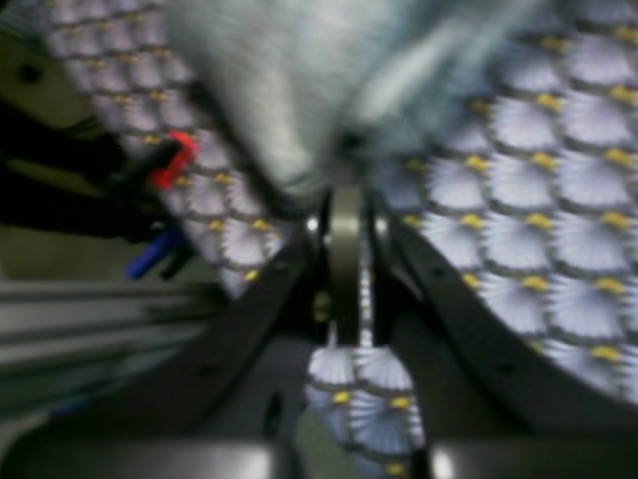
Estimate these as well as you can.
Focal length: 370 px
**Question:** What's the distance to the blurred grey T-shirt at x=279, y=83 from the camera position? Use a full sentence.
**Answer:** The range from the camera to the blurred grey T-shirt at x=279, y=83 is 7.8 in.

